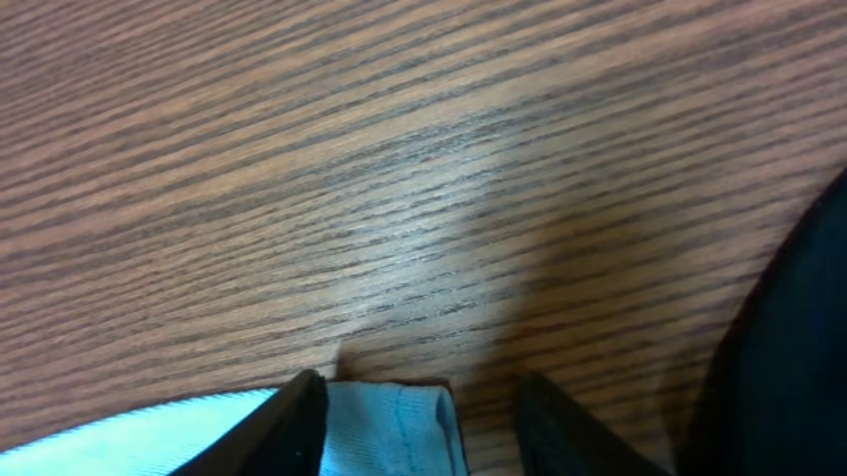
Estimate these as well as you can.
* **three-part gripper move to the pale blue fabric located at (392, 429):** Left: 0.01 m, down: 0.01 m, forward: 0.00 m
